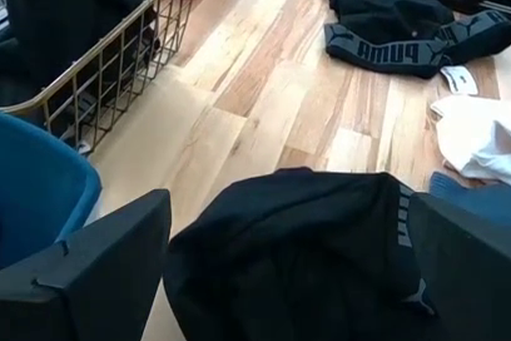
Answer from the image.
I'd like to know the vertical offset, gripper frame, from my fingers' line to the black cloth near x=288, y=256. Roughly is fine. down: 83 mm
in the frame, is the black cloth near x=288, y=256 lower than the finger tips yes
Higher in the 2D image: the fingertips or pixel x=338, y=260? the fingertips
